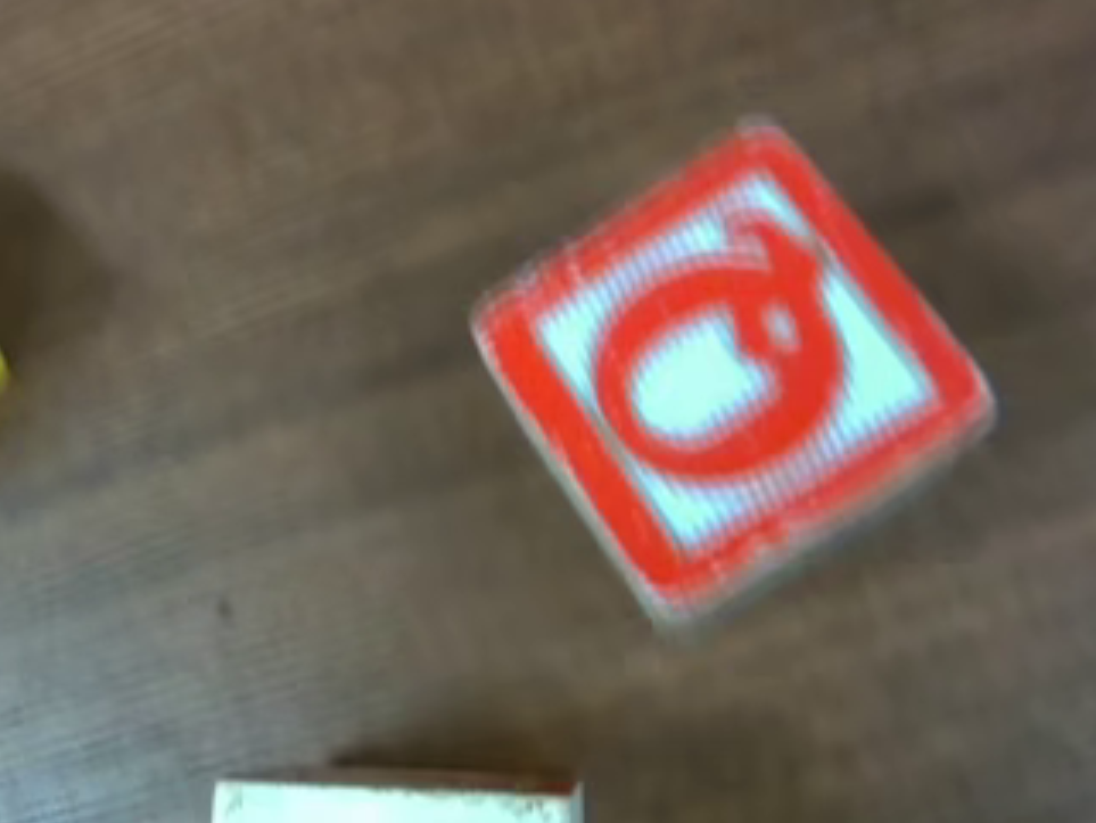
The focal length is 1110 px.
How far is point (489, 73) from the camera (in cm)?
13.0
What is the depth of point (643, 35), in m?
0.126
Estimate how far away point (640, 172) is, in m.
0.124
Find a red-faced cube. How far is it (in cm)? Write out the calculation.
Position in the image: (728, 363)
Opposite edges: (563, 483), (889, 264)
Span in the image = √((889 − 563)² + (483 − 264)²) = 393 px
True span ≈ 3.1 cm
Depth = focal length × true span / span in the image = 1110 × 3.1 / 393 = 8.8 cm
